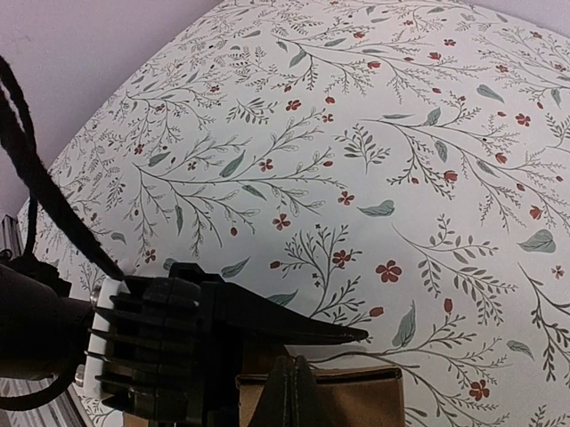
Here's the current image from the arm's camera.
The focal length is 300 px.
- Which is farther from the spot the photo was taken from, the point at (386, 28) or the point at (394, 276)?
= point at (386, 28)
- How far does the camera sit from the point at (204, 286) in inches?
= 5.3
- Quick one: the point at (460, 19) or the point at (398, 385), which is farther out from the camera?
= point at (460, 19)
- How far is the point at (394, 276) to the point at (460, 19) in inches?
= 14.5
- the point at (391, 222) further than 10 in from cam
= no
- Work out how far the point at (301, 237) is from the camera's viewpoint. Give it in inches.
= 9.1
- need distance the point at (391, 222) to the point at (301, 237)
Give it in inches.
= 2.7
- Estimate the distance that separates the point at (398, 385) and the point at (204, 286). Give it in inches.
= 3.7
